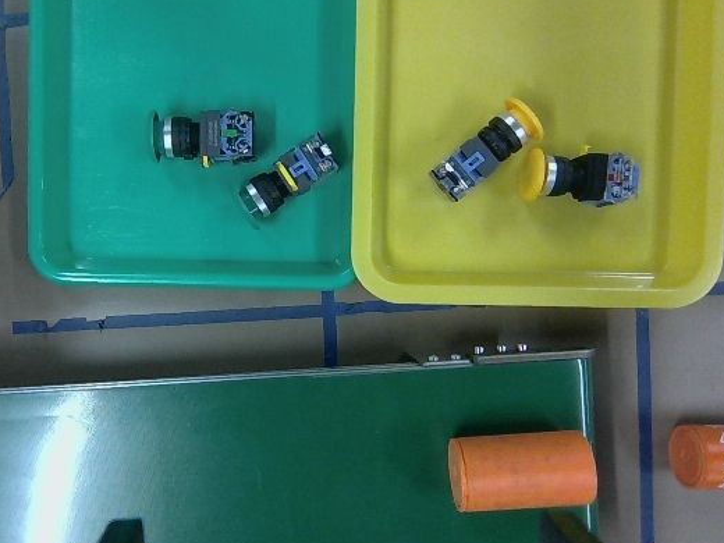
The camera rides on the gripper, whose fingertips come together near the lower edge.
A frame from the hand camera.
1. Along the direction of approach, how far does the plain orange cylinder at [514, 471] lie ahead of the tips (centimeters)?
24.1 centimeters
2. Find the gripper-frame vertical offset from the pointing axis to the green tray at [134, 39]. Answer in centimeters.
up: 21.6 centimeters
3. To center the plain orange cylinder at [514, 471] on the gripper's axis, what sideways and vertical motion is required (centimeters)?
right: 12.9 centimeters, down: 7.9 centimeters
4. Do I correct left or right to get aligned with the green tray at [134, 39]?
left
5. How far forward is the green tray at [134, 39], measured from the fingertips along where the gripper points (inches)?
14.2 inches
